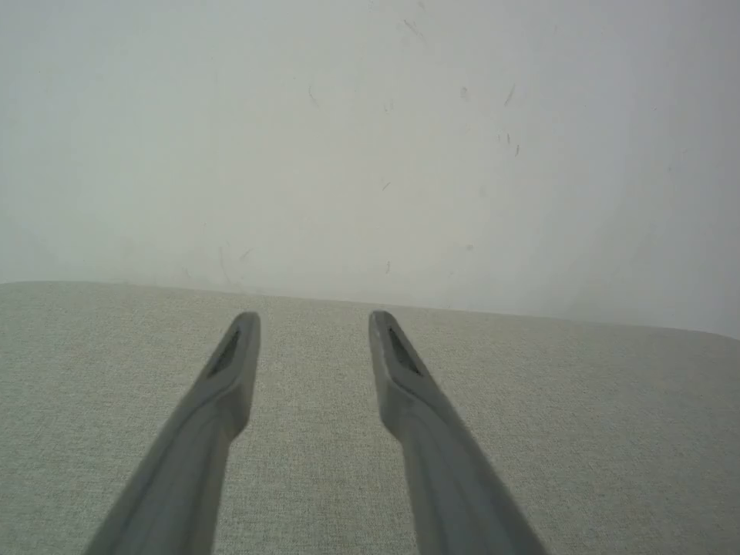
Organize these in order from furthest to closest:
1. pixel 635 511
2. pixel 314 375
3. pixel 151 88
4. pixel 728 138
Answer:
pixel 728 138 > pixel 151 88 > pixel 314 375 > pixel 635 511

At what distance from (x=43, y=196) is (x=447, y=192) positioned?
583mm

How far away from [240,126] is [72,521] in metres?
0.444

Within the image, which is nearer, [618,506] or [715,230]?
[618,506]

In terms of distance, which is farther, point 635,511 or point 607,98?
point 607,98

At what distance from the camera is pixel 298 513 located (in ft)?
0.673

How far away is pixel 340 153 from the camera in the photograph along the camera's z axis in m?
0.517

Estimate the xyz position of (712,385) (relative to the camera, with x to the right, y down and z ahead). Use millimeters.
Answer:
(324, 102, 381)

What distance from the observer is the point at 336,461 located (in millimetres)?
240

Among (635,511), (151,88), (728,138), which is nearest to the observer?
(635,511)

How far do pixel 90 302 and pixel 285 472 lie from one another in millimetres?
298

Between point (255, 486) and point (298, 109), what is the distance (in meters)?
0.430

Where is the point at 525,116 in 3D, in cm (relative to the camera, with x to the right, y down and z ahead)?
(20.9, -21.9, 52.6)

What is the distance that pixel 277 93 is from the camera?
0.464 metres

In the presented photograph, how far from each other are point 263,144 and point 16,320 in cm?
34.1

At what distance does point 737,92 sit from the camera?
555mm

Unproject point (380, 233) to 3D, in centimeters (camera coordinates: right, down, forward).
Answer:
(1.5, -6.7, 58.9)

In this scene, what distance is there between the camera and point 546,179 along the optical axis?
0.583 meters

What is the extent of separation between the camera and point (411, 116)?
0.504 metres

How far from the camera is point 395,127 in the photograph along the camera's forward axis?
20.01 inches

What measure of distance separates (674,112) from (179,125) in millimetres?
685

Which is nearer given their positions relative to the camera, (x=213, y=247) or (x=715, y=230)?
(x=213, y=247)

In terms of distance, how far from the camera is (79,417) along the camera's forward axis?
232mm
